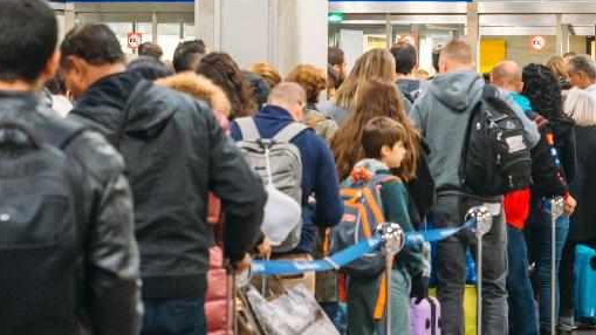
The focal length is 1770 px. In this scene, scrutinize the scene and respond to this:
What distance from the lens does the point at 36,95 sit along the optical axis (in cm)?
396

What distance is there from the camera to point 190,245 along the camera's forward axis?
17.2 feet

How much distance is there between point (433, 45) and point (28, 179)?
50.5 feet

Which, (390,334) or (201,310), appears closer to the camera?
(201,310)

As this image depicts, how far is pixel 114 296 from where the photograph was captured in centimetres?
380

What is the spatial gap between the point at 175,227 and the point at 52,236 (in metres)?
1.55

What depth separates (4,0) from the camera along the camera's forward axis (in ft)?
12.9

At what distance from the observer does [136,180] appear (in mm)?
5210

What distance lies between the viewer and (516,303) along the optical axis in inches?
402

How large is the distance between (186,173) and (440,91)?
424 centimetres

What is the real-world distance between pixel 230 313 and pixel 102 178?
2.22 metres

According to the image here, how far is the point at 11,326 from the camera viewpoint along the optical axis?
3.66 meters

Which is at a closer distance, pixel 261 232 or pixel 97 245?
pixel 97 245

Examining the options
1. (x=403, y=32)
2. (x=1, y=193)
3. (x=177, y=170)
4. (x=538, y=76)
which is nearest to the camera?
(x=1, y=193)

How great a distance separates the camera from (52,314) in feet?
12.1

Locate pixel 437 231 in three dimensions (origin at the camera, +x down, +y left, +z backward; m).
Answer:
(0.31, -0.69, -8.72)

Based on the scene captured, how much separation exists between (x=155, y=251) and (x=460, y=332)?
14.2ft

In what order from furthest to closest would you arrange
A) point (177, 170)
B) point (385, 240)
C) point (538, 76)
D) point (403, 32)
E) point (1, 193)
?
1. point (403, 32)
2. point (538, 76)
3. point (385, 240)
4. point (177, 170)
5. point (1, 193)

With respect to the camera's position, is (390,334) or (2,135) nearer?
(2,135)

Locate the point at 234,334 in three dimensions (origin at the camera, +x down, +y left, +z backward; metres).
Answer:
(0.60, 0.23, -6.36)

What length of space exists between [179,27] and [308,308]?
12.3 m

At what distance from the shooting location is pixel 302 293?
7369 millimetres

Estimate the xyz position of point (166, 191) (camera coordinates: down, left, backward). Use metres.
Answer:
(0.07, 0.38, -5.20)
